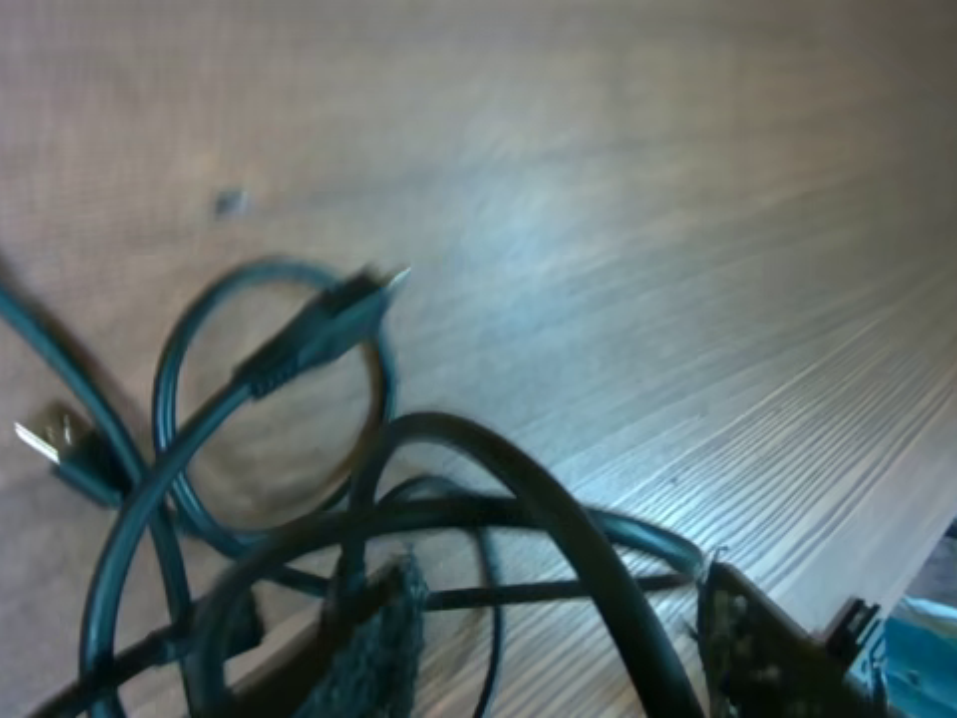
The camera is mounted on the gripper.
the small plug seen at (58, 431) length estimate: 1.3 inches
